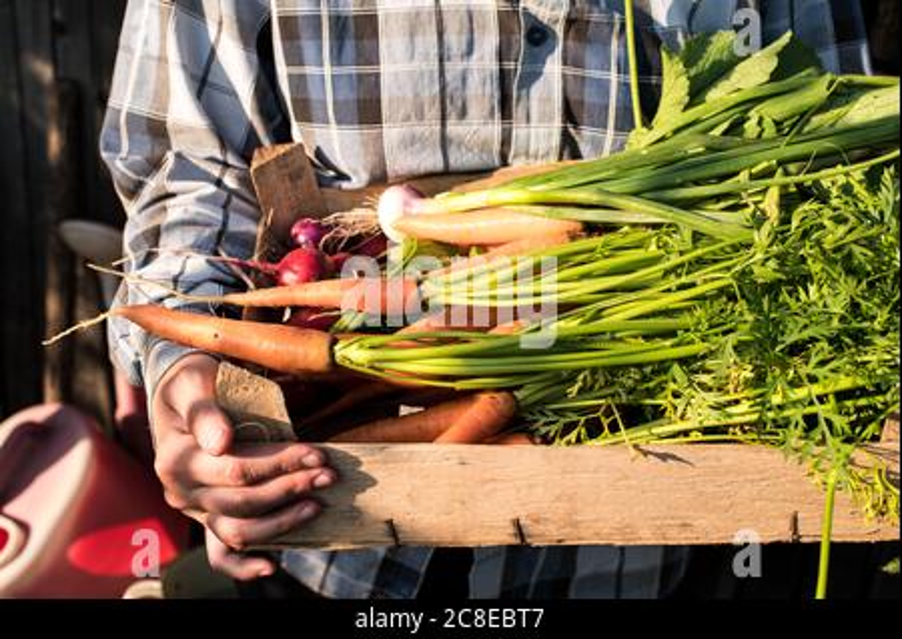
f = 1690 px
What distance is pixel <772, 509> from the camera at? Roughly is fine. Use a full sentence.
Pixel <772, 509> is at a depth of 1.1 metres.
Please tell me the depth of the wooden crate as seen from the camera. Roughly is fine. Use a full sentence.
The depth of the wooden crate is 1.1 metres.
For the log: distance between the wooden crate seen at <532, 475> and pixel <413, 215>? Roughly is fine. Use a full sentence.
The distance from the wooden crate seen at <532, 475> to pixel <413, 215> is 0.3 metres.
distance from camera to pixel <750, 13>? Roughly is fine. Use a full sentence.
The estimated depth of pixel <750, 13> from the camera is 1.4 metres.
Quick one: depth of pixel <333, 69>? Roughly is fine. Use a full sentence.
Looking through the camera, pixel <333, 69> is about 1.4 metres away.
Looking at this photo, what's the depth of pixel <413, 215>? Roughly is fine. Use a full sentence.
The distance from the camera to pixel <413, 215> comes out to 1.3 metres.
